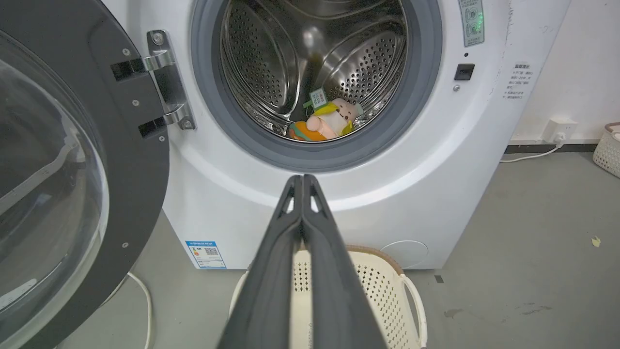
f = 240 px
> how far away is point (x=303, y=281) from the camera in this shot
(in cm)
53.8cm
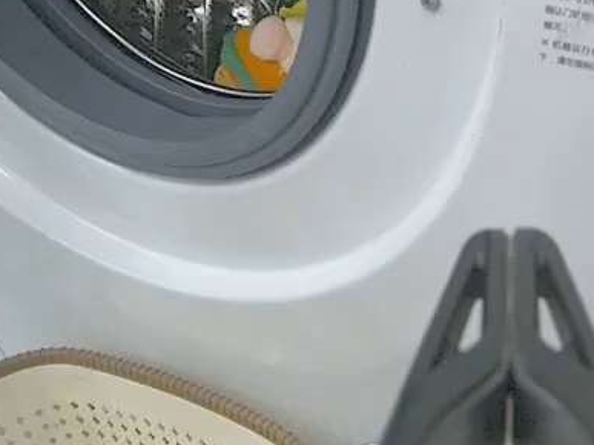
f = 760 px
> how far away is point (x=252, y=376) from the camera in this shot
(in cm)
55.7cm
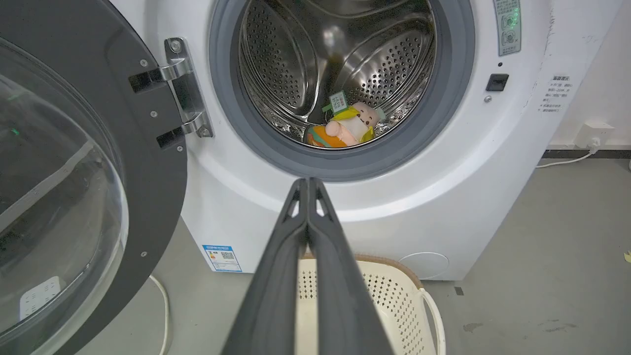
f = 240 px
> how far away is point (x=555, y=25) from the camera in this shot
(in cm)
24.0cm
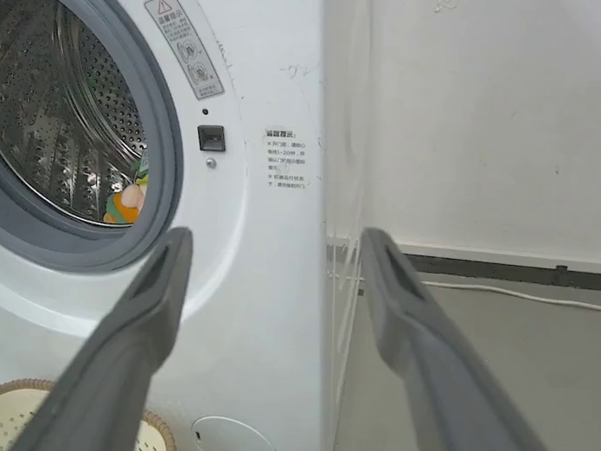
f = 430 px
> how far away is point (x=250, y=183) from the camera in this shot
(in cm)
33.5cm
